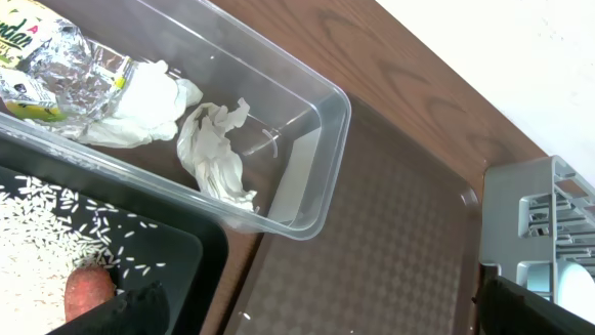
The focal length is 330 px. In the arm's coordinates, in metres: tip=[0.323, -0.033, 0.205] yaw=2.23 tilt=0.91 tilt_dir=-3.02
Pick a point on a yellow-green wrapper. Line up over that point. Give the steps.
Yellow-green wrapper: at (12, 36)
Going straight down, the gripper lands at: (173, 280)
Gap right in the picture ≈ -0.130 m
Gap up in the picture ≈ 0.164 m
Picture right, in the arm's axes = (cos(yaw), sin(yaw)) = (cos(2.23), sin(2.23)) = (-0.612, 0.790)
Picture up, in the arm's axes = (-sin(yaw), cos(yaw)) = (-0.790, -0.612)
Move = gap right × picture right + gap up × picture up = -0.130 × (-0.612, 0.790) + 0.164 × (-0.790, -0.612) = (-0.050, -0.203) m
Target = tip + move = (0.323, -0.033) + (-0.050, -0.203) = (0.273, -0.236) m
Length of the move = √((-0.050)² + (-0.203)²) = 0.209 m
Lined up before the move (within 0.02 m)? 0.209 ≥ 0.02, so no
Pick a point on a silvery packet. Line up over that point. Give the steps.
Silvery packet: at (67, 69)
Going straight down, the gripper lands at: (173, 280)
Gap right in the picture ≈ -0.094 m
Gap up in the picture ≈ 0.141 m
Picture right, in the arm's axes = (cos(yaw), sin(yaw)) = (cos(2.23), sin(2.23)) = (-0.612, 0.790)
Picture up, in the arm's axes = (-sin(yaw), cos(yaw)) = (-0.790, -0.612)
Move = gap right × picture right + gap up × picture up = -0.094 × (-0.612, 0.790) + 0.141 × (-0.790, -0.612) = (-0.054, -0.161) m
Target = tip + move = (0.323, -0.033) + (-0.054, -0.161) = (0.269, -0.194) m
Length of the move = √((-0.054)² + (-0.161)²) = 0.170 m
Lined up before the move (within 0.02 m)? 0.170 ≥ 0.02, so no
